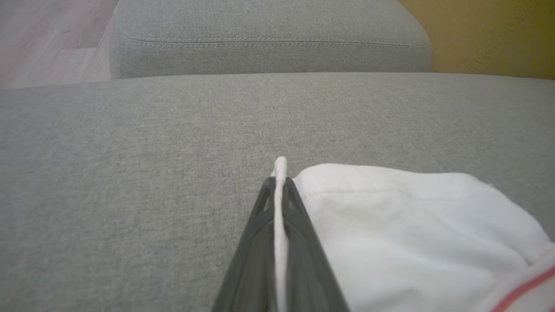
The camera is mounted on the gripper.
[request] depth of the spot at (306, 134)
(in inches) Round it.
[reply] About 5 inches.
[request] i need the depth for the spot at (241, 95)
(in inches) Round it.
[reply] The camera is 6 inches from the spot at (241, 95).
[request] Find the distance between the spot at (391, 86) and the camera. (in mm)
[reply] Roughly 182 millimetres from the viewpoint.
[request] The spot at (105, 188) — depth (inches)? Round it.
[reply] The depth is 4 inches.
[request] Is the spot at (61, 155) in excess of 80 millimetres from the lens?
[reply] Yes.
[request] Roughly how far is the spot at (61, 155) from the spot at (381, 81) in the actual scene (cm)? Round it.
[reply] 23 centimetres
